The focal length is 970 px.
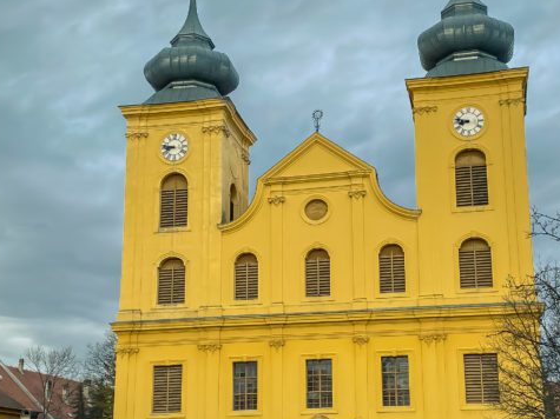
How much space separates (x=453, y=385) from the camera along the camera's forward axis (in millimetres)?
41777

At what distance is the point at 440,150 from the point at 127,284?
16.3 metres

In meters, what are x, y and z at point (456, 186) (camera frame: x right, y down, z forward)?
(8.22, -1.06, 45.02)

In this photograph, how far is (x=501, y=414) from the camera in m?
40.0

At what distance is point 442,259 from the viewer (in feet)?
144

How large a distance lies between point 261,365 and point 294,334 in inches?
81.6

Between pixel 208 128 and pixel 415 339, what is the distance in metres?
14.9

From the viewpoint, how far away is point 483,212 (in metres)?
44.1

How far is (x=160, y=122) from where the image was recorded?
4968cm

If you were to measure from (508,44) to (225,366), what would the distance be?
68.5 feet

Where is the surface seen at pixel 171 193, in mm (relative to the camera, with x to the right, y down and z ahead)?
(-5383, -769, 48653)

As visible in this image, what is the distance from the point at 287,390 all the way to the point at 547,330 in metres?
22.4

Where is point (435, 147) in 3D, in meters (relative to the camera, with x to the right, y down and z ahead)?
(7.33, -2.90, 45.78)

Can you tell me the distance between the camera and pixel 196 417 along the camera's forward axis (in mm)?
44194

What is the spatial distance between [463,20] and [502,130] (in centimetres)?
626

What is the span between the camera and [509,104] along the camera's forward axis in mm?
45345

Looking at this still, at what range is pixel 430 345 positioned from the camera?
139ft

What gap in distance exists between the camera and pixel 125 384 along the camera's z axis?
150ft
